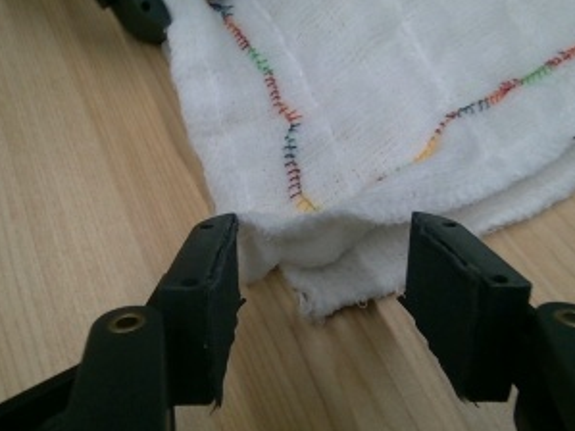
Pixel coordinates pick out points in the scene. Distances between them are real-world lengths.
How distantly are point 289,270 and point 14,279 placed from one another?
7.9 centimetres

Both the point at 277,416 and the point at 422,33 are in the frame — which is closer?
the point at 277,416

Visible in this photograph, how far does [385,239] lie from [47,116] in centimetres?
11.9

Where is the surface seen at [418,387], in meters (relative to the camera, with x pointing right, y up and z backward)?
(0.035, -0.046, -0.111)

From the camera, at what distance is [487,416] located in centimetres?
10.8

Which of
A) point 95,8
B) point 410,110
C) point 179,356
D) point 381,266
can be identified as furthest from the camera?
point 95,8

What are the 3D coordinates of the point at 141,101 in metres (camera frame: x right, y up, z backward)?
(-0.051, 0.040, -0.147)

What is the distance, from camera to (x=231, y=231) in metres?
0.091

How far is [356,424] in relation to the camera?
106 millimetres

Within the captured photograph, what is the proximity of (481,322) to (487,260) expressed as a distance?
11 millimetres

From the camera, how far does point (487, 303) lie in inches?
2.66

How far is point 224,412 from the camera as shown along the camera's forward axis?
0.105 metres

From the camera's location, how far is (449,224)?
0.090 m

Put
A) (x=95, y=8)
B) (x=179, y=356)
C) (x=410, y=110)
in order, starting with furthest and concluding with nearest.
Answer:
(x=95, y=8) → (x=410, y=110) → (x=179, y=356)

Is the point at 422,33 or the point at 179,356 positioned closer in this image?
the point at 179,356

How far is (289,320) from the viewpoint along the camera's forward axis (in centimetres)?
11.6

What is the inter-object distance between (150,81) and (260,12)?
0.166 ft

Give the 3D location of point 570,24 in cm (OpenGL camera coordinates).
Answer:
(11.0, 7.5, -16.2)

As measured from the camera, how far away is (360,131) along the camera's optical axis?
129 mm

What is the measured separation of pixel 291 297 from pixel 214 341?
4.0cm

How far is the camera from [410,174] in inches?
4.55

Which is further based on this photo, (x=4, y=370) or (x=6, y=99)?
(x=6, y=99)

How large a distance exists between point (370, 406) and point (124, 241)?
0.272ft
